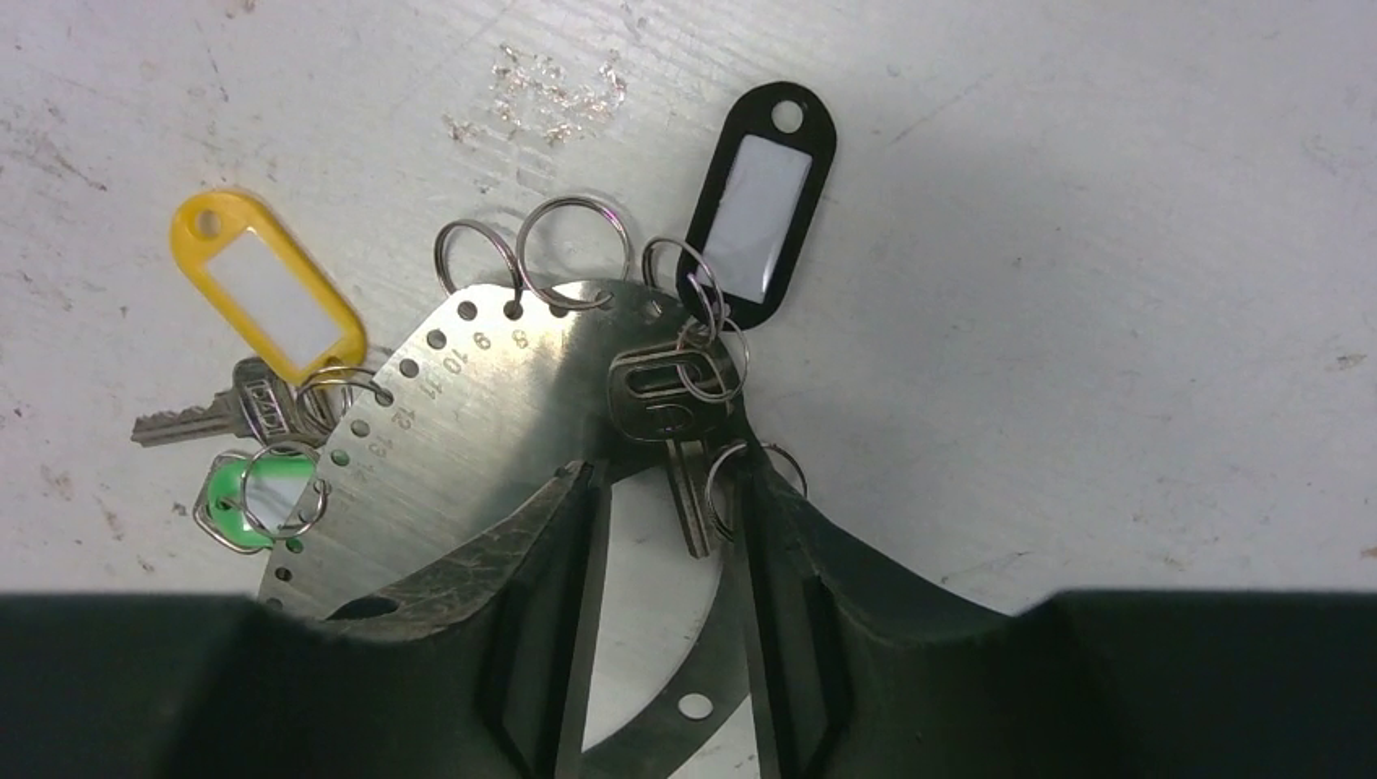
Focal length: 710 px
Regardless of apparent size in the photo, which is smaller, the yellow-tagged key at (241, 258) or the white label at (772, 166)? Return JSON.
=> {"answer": "white label"}
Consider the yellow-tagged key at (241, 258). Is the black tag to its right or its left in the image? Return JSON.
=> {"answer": "right"}
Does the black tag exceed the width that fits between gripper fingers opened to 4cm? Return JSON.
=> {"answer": false}
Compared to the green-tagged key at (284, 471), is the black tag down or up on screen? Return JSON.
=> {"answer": "up"}
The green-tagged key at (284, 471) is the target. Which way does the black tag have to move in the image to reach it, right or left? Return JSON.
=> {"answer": "left"}
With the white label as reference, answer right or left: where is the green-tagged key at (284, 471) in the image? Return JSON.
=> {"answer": "left"}
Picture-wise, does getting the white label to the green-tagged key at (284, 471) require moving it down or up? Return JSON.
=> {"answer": "down"}
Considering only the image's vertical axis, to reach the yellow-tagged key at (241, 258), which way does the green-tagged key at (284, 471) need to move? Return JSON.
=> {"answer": "up"}
